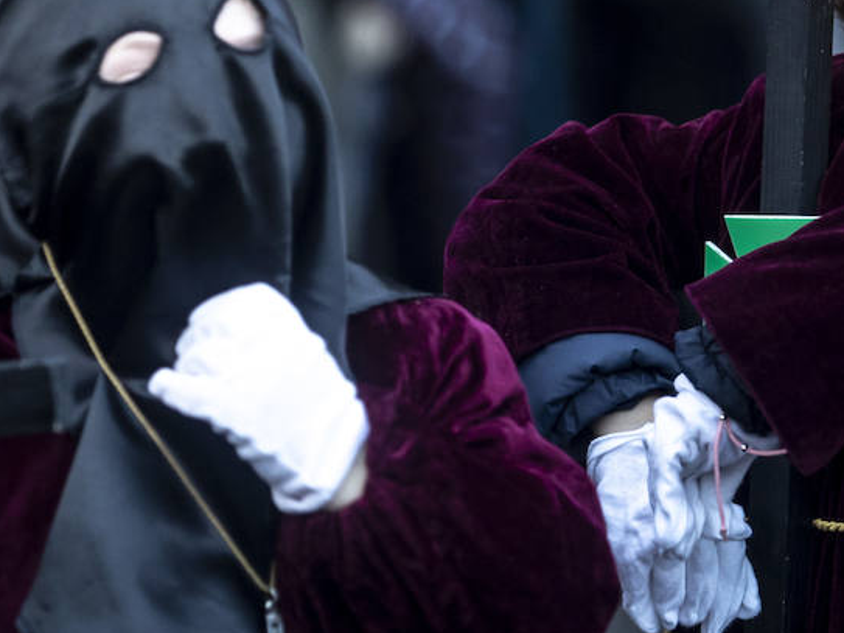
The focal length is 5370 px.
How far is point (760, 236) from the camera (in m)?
4.758
